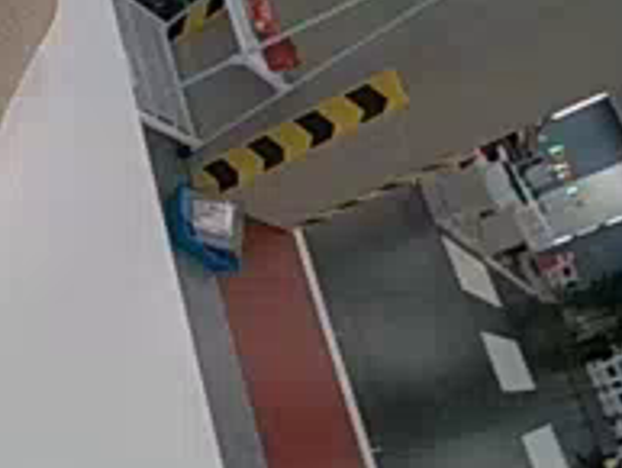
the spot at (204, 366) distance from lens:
209.9 centimetres
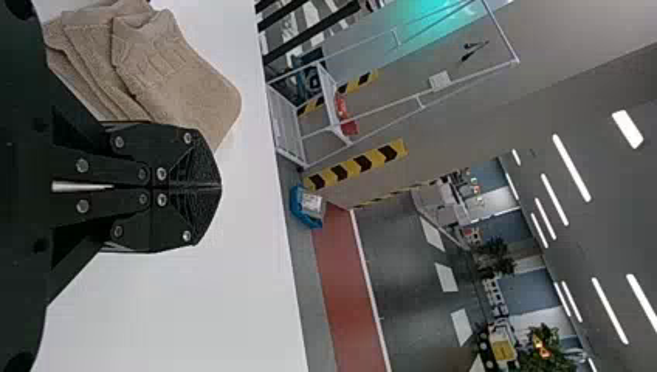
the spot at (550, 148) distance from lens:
637.5 centimetres
